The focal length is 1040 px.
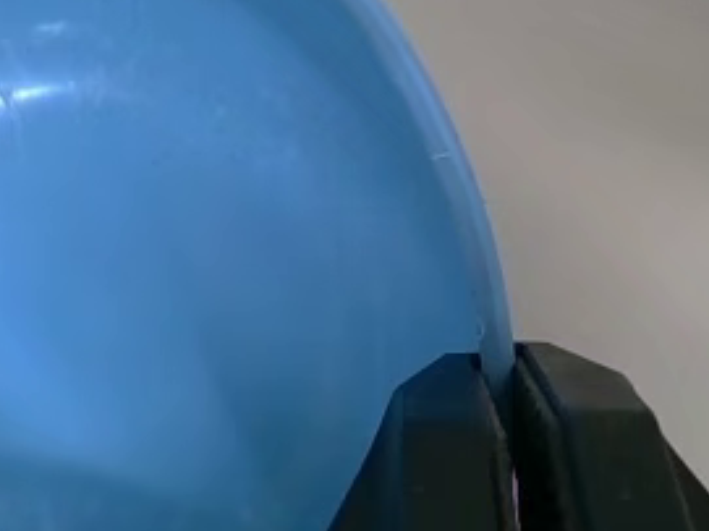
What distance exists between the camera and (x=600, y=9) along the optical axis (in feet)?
0.522

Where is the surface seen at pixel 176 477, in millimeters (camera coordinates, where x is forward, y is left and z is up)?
(140, 24, -29)

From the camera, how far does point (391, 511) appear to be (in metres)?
0.069

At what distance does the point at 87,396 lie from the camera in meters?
0.143

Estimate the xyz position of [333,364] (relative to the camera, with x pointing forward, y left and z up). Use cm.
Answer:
(12.9, 0.2, -1.2)

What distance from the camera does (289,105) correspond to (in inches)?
4.90

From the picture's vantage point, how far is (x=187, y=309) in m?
0.137

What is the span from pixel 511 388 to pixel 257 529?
57 mm

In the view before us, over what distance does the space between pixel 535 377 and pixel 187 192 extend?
0.206 ft

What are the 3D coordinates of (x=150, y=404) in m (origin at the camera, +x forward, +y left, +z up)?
(0.140, 0.027, -0.019)

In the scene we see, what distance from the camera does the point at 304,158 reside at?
0.126 meters

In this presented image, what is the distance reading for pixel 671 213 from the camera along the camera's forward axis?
0.494ft

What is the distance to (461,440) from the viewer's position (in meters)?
0.074

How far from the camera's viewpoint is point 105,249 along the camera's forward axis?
0.139 m

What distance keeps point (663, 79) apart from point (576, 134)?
0.049 feet
